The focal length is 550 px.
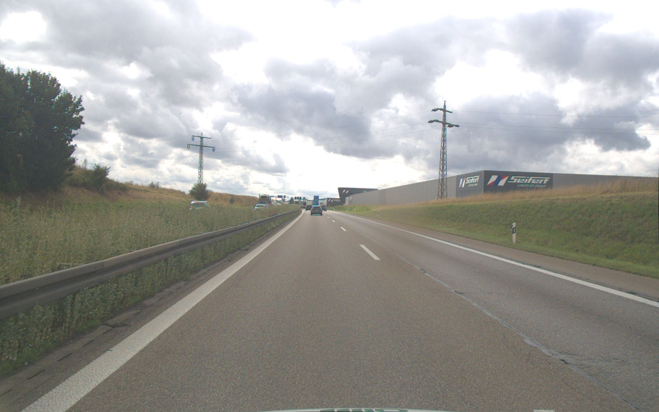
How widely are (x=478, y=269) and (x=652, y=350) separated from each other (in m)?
7.66

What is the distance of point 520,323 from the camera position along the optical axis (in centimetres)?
740

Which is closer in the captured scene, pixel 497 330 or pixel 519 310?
pixel 497 330

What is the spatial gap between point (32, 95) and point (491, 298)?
128ft

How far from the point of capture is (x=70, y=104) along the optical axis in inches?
1659

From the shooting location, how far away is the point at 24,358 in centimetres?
516

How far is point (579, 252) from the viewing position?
2066 centimetres

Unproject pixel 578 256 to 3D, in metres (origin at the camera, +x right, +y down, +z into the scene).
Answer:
(7.81, 1.63, 17.77)

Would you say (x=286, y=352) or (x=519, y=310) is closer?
(x=286, y=352)

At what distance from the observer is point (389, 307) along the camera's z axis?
837 cm

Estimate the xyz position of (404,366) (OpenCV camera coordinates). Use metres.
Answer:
(0.67, 1.51, 5.36)

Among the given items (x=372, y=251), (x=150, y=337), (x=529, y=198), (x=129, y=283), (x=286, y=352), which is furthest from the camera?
(x=529, y=198)

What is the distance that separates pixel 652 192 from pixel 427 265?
12755mm

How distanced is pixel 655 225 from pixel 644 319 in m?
13.3

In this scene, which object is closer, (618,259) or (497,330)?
(497,330)

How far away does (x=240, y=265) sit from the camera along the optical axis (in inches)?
556

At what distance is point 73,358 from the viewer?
560cm

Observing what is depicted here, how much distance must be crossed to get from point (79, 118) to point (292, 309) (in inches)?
1594

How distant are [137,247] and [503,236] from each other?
23140 mm

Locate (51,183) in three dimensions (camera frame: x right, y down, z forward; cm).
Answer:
(-2150, -136, 4213)

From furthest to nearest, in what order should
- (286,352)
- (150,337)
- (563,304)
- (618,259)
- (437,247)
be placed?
1. (437,247)
2. (618,259)
3. (563,304)
4. (150,337)
5. (286,352)

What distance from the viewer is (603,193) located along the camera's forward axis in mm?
26614

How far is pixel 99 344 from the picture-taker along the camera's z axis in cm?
615
